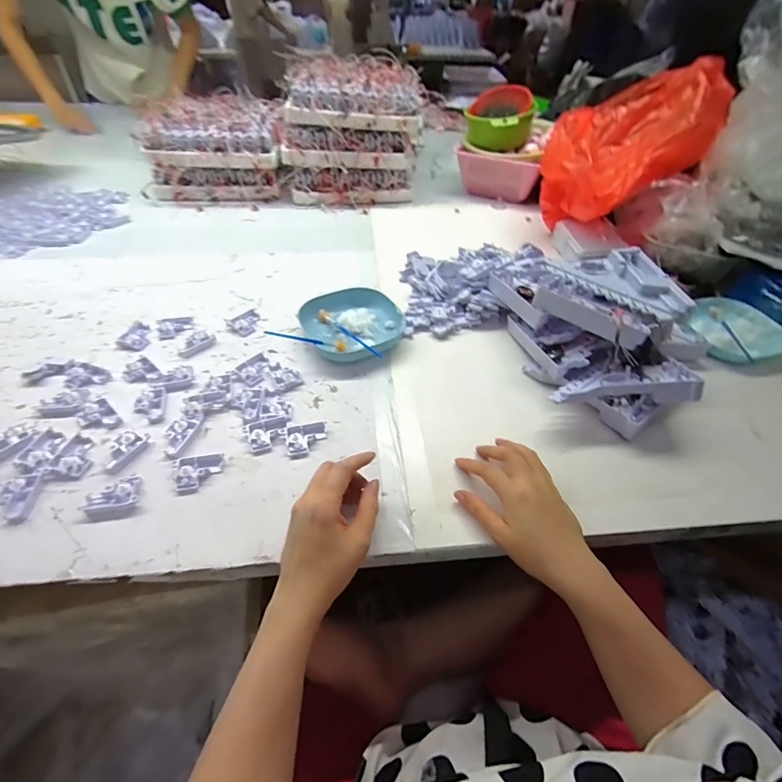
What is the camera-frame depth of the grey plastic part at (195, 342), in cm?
56.4
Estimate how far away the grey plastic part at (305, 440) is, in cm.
45.4
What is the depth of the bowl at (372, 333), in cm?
59.1
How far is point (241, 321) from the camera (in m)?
0.593
